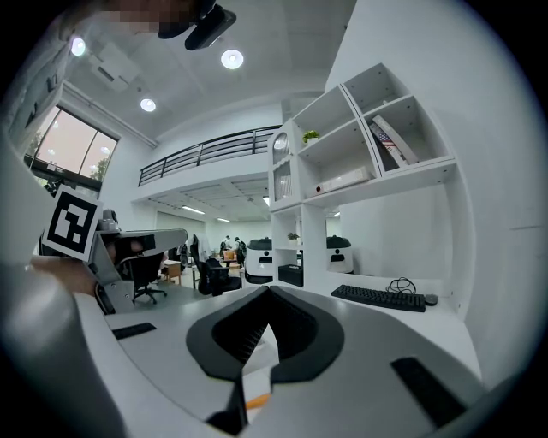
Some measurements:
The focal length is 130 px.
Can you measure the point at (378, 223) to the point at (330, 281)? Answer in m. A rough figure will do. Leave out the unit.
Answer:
0.7
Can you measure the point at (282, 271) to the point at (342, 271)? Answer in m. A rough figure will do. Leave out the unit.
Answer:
0.9
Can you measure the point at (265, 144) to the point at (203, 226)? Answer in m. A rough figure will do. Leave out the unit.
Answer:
4.7
